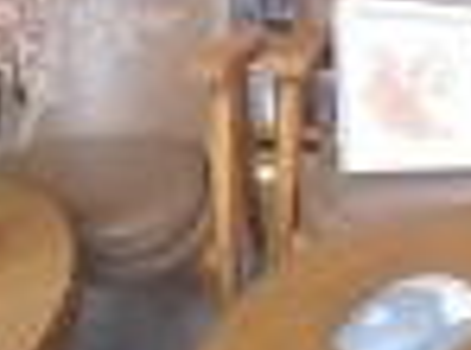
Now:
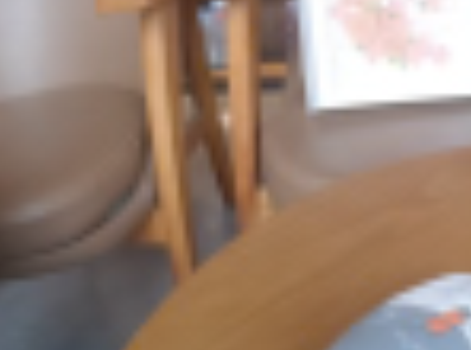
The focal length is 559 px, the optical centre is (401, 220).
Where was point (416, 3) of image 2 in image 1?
[430, 90]
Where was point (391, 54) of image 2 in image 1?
[408, 131]
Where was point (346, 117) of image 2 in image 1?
[369, 179]
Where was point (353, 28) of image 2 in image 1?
[378, 108]
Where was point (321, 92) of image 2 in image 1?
[350, 158]
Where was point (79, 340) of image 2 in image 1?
out of view
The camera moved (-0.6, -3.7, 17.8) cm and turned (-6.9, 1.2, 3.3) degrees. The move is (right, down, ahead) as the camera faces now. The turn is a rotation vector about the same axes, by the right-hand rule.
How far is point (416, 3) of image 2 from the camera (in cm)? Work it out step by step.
Match in image 1: (430, 90)
Lens distortion: too large to triangulate
Depth ≈ 71.5 cm
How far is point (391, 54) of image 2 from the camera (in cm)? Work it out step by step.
Match in image 1: (408, 131)
Lens distortion: too large to triangulate
Depth ≈ 70.5 cm
